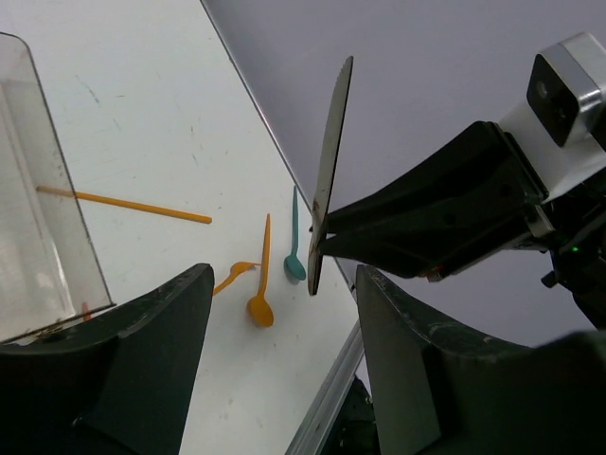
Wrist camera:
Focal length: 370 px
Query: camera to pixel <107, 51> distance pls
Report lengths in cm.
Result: 42.2
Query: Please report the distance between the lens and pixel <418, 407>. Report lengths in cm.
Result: 7.2
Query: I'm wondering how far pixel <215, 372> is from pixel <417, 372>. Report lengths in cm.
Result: 38.0
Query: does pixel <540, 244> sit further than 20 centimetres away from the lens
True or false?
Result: true
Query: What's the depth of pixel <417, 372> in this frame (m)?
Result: 0.072
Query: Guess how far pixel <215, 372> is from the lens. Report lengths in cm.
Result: 41.1
